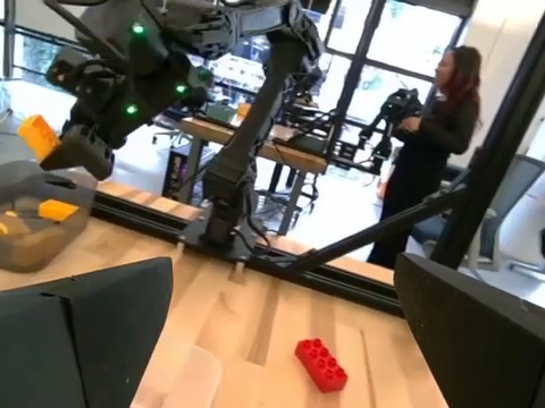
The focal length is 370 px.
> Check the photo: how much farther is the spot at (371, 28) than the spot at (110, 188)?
179.8 centimeters
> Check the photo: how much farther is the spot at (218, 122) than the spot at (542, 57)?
160.3 centimeters
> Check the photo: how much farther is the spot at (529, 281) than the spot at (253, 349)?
326.8 centimeters
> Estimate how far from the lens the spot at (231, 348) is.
44.1 centimeters
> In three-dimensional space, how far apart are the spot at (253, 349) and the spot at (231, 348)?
2.9 centimeters
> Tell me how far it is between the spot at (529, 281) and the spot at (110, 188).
419.0 centimeters
